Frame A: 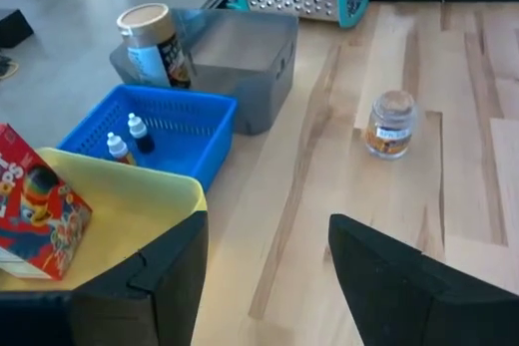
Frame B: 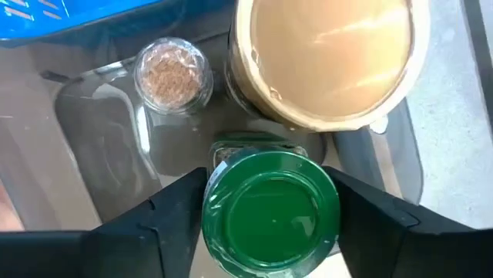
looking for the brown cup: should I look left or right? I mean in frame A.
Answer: left
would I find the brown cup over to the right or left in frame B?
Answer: right
